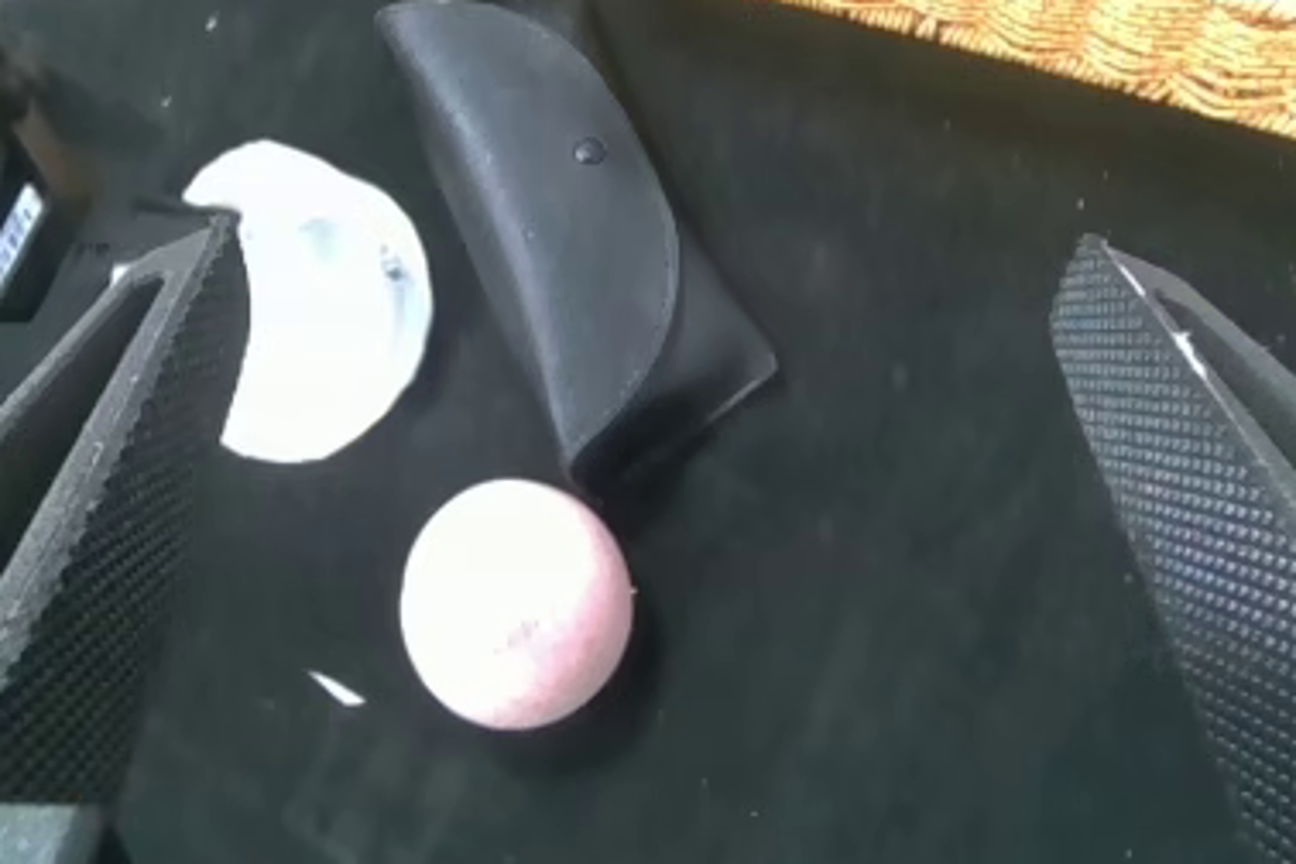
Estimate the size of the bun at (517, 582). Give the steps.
Actual size ≈ 6.7 cm
Edges: (517, 481), (517, 728)
Size in the image = 728 - 481 = 247 px
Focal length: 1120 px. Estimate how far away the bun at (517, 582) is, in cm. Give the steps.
Distance = focal length · actual size / size in the image = 1120 · 6.7 / 247 = 30.4 cm
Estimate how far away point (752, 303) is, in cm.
34.7
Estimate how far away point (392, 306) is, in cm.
37.5
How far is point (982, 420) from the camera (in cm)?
31.6
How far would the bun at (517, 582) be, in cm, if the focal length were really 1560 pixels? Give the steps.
Distance = focal length · actual size / size in the image = 1560 · 6.7 / 247 = 42.3 cm
